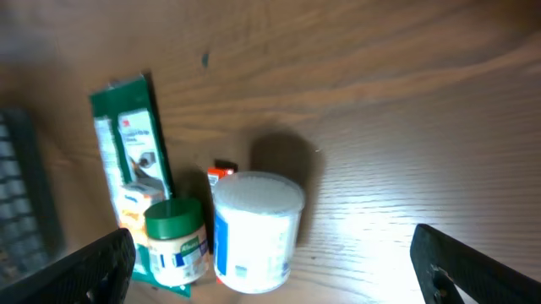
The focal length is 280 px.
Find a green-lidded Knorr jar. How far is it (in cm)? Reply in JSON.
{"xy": [173, 216], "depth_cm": 29.5}
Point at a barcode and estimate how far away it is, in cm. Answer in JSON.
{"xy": [241, 270], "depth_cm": 23.0}
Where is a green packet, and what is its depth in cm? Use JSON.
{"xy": [124, 112], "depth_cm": 36.4}
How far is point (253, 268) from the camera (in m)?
0.23
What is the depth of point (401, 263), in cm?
23.7
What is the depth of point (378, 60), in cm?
21.3
